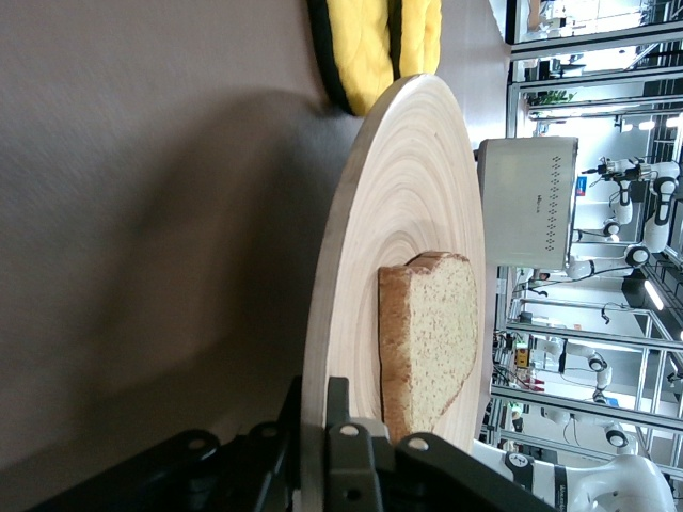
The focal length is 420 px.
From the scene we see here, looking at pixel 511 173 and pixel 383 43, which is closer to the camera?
pixel 383 43

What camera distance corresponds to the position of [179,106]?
0.152 meters

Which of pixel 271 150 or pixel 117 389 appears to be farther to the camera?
pixel 271 150

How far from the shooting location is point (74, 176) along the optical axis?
0.119 m

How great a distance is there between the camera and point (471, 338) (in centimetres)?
31.0

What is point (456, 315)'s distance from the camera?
28.3 cm

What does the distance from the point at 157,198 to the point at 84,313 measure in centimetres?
4.5

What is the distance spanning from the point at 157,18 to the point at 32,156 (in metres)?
0.067

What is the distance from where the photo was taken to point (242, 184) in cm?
18.8

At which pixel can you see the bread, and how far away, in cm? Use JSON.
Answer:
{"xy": [432, 336], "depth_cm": 25.1}

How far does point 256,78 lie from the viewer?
191 mm

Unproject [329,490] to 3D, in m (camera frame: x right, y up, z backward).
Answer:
(-0.003, -0.048, -0.087)

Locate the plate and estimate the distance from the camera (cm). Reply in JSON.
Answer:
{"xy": [400, 181], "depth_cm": 22.2}

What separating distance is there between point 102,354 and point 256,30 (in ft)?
0.499

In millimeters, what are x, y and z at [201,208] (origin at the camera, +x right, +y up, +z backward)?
(-58, 21, -165)

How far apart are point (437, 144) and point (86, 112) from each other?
0.181m

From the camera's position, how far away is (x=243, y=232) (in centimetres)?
19.1

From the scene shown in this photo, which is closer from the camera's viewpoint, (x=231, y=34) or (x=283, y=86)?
(x=231, y=34)

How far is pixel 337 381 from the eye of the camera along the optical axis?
0.140m
